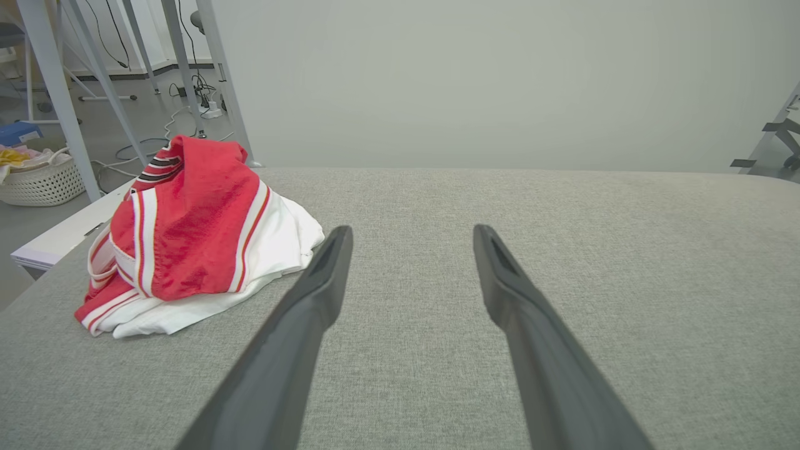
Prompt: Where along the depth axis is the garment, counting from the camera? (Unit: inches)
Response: 8.9

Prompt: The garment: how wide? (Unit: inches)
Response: 6.3

